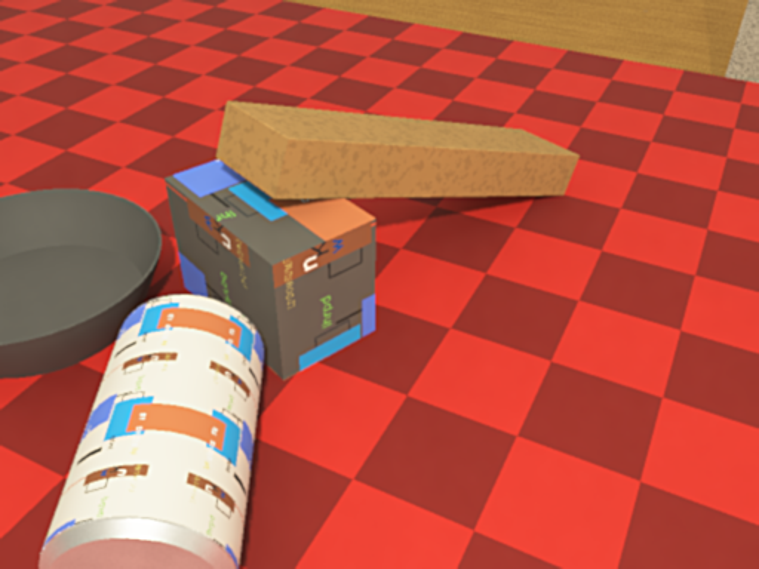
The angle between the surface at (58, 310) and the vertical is 90°.
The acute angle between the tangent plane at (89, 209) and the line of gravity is 23°.
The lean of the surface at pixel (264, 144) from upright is 20°.
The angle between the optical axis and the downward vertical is 52°.
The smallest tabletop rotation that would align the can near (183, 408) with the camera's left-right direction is 88°.
